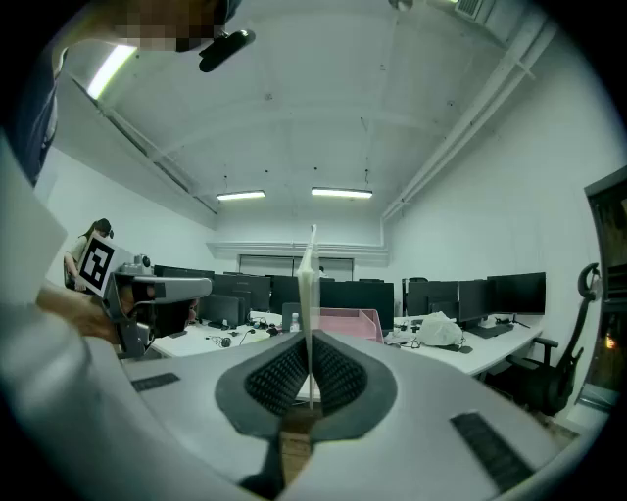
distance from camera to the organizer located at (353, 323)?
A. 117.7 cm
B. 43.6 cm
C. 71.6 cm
C. 71.6 cm
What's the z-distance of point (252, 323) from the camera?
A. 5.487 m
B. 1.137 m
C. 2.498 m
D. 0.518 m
B. 1.137 m
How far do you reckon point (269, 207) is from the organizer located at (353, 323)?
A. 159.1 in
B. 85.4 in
A. 159.1 in
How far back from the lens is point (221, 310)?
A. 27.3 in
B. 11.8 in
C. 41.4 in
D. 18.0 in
C. 41.4 in
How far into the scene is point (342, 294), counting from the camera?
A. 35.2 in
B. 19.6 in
A. 35.2 in
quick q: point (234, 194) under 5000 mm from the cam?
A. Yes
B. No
A. Yes
